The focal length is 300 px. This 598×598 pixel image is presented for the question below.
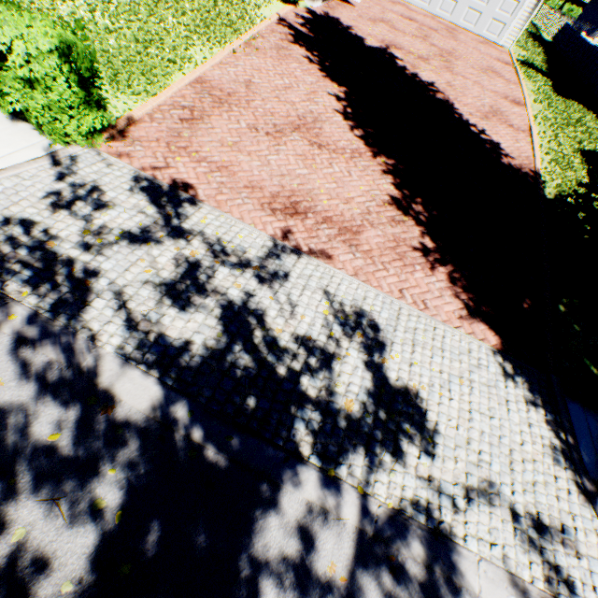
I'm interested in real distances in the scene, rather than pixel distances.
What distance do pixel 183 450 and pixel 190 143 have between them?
6172 mm

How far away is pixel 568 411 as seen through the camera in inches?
203

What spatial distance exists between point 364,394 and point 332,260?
8.67 feet

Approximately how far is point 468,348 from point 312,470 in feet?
12.0

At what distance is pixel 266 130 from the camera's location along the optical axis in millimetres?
7402

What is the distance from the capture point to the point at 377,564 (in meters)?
3.30

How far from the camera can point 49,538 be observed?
2787mm

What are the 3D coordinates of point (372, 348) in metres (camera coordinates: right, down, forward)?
(1.19, 0.81, 4.87)

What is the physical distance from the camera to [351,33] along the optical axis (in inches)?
456

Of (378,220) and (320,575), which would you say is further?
(378,220)

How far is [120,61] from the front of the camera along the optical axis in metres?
7.50

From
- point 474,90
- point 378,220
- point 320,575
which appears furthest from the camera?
point 474,90

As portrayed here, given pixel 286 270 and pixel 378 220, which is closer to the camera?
pixel 286 270

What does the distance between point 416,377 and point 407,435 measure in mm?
939

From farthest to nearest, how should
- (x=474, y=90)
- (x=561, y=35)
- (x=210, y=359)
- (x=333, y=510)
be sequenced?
(x=561, y=35) → (x=474, y=90) → (x=210, y=359) → (x=333, y=510)

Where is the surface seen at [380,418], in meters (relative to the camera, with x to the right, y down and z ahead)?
(1.16, 1.69, 4.24)

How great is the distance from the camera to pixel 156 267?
184 inches

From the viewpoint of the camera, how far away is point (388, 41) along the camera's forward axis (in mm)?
12141

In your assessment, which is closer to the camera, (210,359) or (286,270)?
(210,359)

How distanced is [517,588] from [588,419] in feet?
10.6

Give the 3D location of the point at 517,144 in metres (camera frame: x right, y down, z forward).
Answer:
(7.25, -5.14, 9.94)

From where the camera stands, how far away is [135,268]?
4562 mm

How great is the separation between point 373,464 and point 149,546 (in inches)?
103
